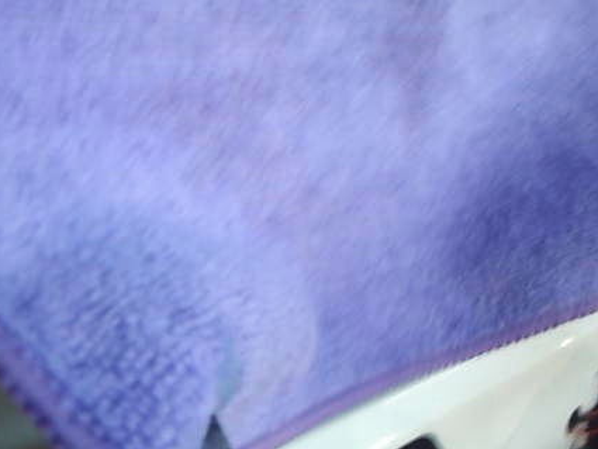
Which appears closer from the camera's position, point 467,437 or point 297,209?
point 297,209

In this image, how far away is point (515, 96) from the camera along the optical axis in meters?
0.24

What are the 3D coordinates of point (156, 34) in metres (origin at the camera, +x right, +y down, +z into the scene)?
(-0.033, -0.044, 0.143)

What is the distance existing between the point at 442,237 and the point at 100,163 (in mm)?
121

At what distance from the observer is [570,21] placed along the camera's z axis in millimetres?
260

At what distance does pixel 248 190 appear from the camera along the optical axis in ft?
0.56

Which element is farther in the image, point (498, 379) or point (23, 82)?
point (498, 379)

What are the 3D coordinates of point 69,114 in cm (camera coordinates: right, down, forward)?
(-4.9, -2.3, 13.2)

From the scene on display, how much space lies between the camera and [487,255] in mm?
224

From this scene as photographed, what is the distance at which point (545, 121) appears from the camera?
0.25 meters

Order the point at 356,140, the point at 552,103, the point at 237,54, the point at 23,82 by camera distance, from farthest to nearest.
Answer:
the point at 552,103 → the point at 356,140 → the point at 237,54 → the point at 23,82

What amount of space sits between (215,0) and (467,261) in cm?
12.2

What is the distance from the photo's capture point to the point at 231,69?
0.527 feet

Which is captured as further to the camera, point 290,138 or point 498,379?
point 498,379

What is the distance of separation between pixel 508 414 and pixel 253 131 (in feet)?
0.94

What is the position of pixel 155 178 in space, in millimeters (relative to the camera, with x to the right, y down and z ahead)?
(-34, -11, 149)

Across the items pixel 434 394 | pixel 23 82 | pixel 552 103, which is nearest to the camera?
pixel 23 82

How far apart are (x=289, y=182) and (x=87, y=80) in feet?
0.22

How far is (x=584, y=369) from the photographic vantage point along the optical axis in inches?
17.59

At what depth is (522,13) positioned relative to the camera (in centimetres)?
24.0

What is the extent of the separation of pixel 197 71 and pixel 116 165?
32mm

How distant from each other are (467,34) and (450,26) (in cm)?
1.1

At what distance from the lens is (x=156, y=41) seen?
14.4cm
